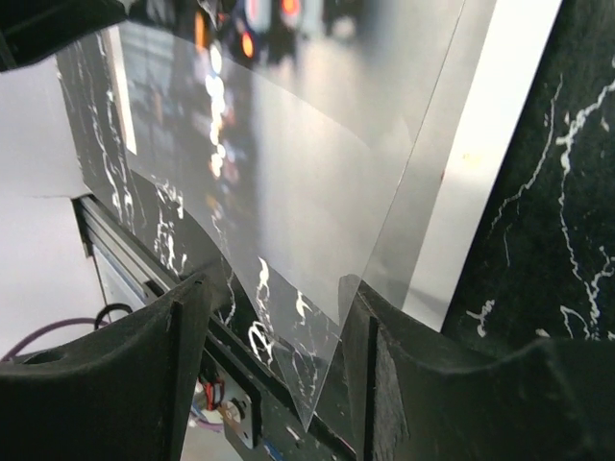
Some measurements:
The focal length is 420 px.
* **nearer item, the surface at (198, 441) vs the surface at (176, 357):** the surface at (176, 357)
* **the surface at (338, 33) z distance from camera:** 6.0 in
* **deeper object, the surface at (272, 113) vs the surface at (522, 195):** the surface at (272, 113)
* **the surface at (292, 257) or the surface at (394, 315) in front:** the surface at (394, 315)
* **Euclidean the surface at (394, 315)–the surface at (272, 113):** 4.9 in
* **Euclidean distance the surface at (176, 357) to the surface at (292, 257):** 4.7 in
